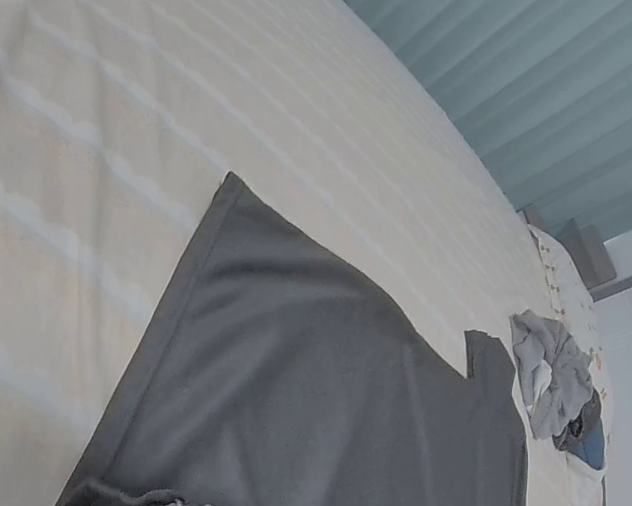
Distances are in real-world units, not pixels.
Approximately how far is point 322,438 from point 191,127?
0.879 ft

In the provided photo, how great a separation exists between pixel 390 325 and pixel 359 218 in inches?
5.14

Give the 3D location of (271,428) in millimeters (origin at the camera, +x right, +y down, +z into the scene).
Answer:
(-24, 110, 230)

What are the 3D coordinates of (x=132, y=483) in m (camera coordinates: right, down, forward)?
(-0.083, 0.111, 0.151)

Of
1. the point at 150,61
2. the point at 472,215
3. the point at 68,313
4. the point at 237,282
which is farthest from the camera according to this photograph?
the point at 472,215

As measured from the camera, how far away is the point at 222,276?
0.256 metres

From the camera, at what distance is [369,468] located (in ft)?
0.939

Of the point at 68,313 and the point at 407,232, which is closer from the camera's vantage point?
the point at 68,313

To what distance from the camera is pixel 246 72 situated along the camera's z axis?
1.425ft

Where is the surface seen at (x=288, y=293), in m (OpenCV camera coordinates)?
(-0.020, 0.030, 0.296)

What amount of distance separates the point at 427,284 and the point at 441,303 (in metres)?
0.036

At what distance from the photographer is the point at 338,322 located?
32.8cm

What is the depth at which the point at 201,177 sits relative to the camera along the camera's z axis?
0.297m

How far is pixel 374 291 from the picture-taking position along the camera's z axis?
38.2 cm

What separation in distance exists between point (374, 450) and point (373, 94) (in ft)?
2.136

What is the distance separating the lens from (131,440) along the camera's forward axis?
162 millimetres

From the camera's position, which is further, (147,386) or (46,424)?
(147,386)

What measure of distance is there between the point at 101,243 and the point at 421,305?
1.252ft

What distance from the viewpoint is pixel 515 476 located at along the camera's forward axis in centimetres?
51.5

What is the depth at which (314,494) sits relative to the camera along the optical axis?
23.3 centimetres

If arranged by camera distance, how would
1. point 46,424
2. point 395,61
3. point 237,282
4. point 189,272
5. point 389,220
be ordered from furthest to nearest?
point 395,61 > point 389,220 > point 237,282 > point 189,272 > point 46,424

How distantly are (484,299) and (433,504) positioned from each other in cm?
42.4
